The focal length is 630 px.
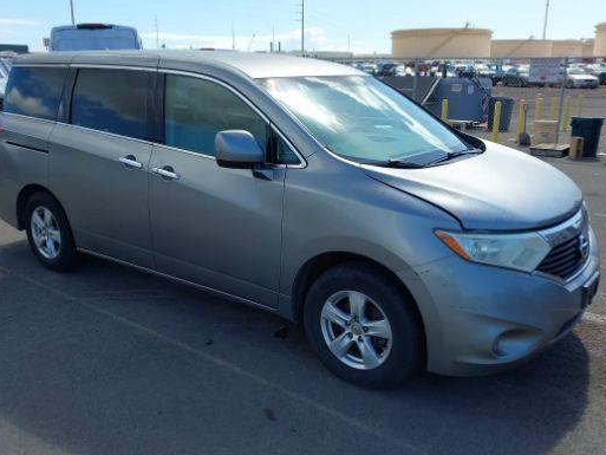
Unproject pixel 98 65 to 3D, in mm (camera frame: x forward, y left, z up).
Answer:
(4944, 1623, 1285)

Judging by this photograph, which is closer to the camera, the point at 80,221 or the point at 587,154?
the point at 80,221

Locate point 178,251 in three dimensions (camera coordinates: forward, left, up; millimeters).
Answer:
(4392, 873, -166)

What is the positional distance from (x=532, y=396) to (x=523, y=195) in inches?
45.1

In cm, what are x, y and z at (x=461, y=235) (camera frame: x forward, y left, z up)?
(320, -80, -4)

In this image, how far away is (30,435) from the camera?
3225 mm

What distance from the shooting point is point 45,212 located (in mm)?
5452

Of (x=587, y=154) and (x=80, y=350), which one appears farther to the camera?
(x=587, y=154)

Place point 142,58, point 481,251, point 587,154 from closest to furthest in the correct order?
point 481,251 → point 142,58 → point 587,154

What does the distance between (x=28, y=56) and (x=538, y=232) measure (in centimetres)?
459

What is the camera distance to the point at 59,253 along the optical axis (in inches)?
213

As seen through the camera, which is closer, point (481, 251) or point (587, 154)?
point (481, 251)

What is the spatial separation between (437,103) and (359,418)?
50.8ft

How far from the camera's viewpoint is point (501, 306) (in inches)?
125

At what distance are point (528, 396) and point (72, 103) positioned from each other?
4.05 meters

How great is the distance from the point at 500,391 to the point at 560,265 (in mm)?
828

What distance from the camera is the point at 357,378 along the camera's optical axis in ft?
12.0

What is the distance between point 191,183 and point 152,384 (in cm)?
132

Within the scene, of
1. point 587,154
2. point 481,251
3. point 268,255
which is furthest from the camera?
point 587,154

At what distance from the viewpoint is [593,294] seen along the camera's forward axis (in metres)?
3.70

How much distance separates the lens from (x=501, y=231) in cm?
324

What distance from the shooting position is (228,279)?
4162 mm

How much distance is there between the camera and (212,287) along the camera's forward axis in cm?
431
